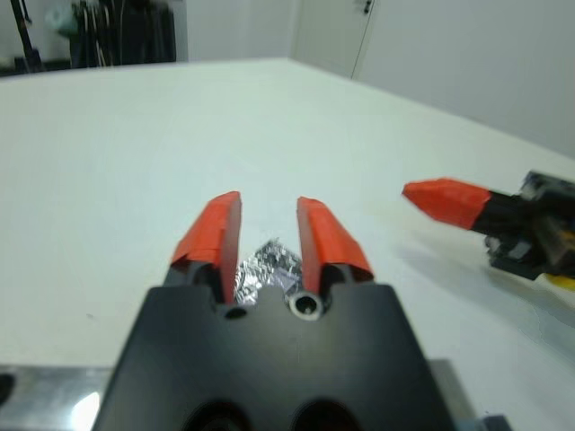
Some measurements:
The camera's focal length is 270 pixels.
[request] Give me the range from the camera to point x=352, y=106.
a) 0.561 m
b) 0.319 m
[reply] a) 0.561 m
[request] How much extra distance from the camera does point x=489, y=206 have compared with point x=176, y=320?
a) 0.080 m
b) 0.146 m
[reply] b) 0.146 m
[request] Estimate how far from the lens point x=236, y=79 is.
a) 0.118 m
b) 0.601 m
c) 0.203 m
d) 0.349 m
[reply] b) 0.601 m
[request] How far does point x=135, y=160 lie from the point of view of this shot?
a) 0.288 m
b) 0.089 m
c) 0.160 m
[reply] a) 0.288 m
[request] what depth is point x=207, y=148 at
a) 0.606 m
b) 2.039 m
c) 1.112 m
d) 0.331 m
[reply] d) 0.331 m
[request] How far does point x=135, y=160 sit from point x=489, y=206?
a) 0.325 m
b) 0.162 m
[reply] a) 0.325 m
